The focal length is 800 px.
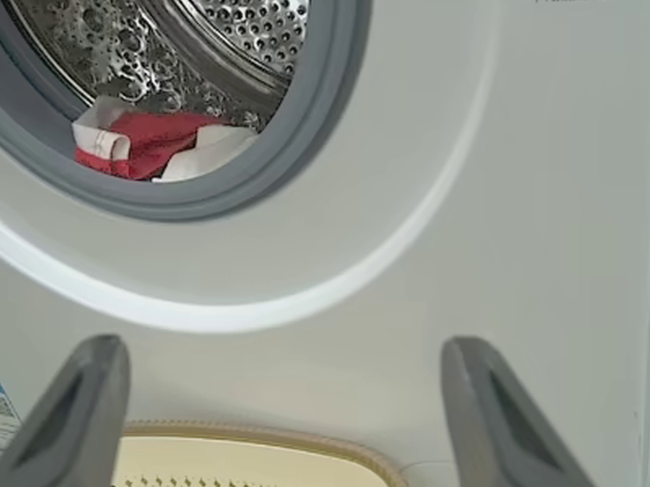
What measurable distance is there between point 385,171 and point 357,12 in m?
0.075

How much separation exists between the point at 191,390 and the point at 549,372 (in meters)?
0.227

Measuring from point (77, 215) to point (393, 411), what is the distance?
0.225 m

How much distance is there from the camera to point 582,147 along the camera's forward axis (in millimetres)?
326

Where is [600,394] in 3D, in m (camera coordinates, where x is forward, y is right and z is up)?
(0.388, 0.127, -0.071)

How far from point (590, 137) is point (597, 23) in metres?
0.044

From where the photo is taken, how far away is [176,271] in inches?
18.91

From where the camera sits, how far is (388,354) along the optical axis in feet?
1.396

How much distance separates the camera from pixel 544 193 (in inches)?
13.51

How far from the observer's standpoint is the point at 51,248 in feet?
1.680

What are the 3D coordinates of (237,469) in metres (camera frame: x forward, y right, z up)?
(0.510, -0.059, -0.146)

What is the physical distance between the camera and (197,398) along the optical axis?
51.1cm

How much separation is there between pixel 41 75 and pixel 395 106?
10.28 inches

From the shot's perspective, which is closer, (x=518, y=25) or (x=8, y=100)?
(x=518, y=25)

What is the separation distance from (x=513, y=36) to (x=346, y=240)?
5.49 inches

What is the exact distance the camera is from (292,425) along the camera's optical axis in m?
0.490

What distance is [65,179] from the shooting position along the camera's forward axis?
0.476m

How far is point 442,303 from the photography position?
393mm

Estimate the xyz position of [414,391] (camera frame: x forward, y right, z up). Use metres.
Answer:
(0.433, 0.046, -0.079)
